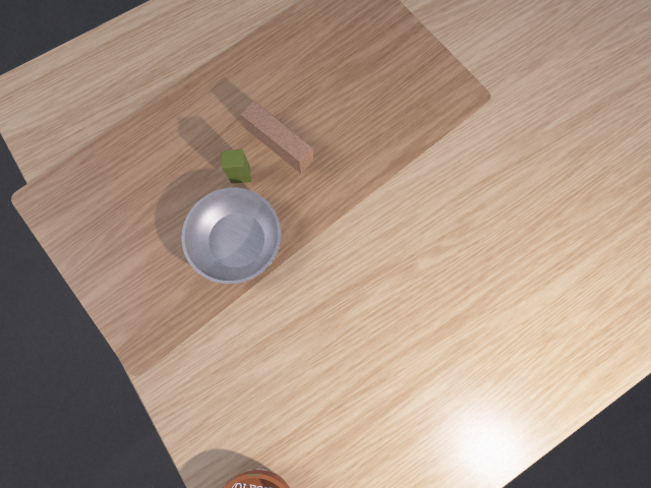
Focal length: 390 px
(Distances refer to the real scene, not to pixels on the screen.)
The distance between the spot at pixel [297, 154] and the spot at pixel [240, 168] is 6.7 cm.
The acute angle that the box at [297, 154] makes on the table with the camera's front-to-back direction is 54°.
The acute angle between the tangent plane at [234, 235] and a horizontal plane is 0°.
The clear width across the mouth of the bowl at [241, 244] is 10.4 cm.
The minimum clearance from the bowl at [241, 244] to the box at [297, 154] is 5.8 cm.
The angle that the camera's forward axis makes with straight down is 12°.
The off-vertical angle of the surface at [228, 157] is 90°.
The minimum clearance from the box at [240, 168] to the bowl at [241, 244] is 1.7 cm.
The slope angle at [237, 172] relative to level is 90°.
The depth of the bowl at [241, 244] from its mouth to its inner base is 2.9 cm.
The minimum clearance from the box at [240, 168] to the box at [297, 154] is 3.4 cm.
